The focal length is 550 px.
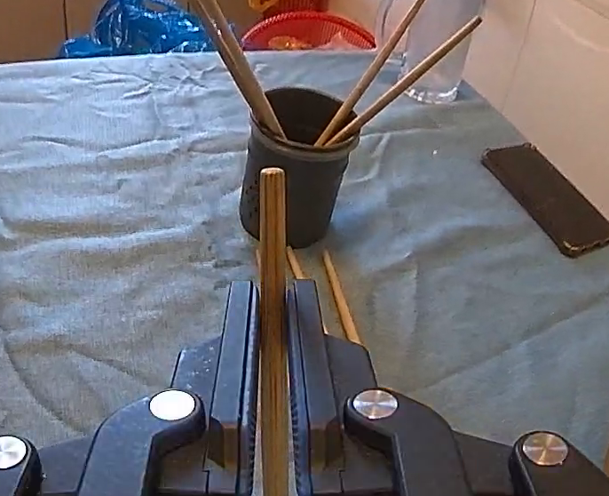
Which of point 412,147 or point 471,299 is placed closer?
point 471,299

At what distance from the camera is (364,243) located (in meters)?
0.447

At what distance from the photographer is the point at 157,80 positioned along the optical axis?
0.591 m

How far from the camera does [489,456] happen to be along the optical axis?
74 millimetres

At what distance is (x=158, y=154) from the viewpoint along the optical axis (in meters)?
0.492

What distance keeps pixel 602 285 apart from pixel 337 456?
0.455 metres

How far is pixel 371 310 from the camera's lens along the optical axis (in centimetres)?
39.5

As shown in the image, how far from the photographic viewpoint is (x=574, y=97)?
0.676 metres

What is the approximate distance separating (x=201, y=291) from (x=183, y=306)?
0.062 ft

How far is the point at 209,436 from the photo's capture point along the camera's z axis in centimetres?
8.1

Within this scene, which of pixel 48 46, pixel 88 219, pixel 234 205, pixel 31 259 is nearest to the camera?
pixel 31 259

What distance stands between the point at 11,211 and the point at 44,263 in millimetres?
71

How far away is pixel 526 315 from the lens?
0.411m

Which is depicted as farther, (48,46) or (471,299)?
(48,46)

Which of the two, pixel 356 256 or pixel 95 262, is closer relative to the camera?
pixel 95 262

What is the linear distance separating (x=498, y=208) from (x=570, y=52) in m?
0.330

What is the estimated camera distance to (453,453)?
0.071 m

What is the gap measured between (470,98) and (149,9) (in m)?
0.657

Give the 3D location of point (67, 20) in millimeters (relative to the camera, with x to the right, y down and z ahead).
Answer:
(-673, -623, 1342)

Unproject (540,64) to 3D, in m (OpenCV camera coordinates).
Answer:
(0.353, -0.258, 0.722)

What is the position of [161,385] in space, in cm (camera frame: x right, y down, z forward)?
(-8.7, 8.7, 32.5)

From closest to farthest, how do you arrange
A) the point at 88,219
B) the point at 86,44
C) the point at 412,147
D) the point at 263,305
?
the point at 263,305, the point at 88,219, the point at 412,147, the point at 86,44

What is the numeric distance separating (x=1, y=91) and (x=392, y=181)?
1.445ft
